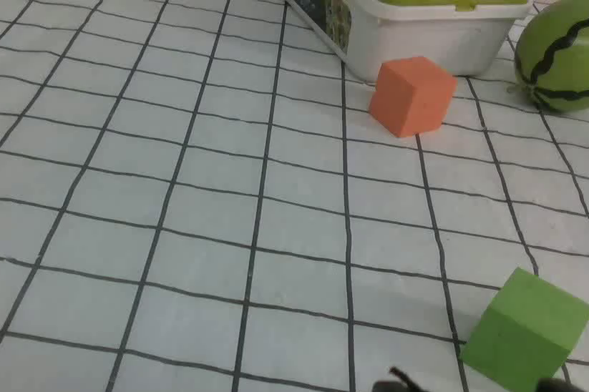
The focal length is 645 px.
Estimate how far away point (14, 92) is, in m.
0.40
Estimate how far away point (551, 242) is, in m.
0.36
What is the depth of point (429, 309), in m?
0.31
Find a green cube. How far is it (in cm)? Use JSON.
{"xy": [527, 333], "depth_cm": 26.0}
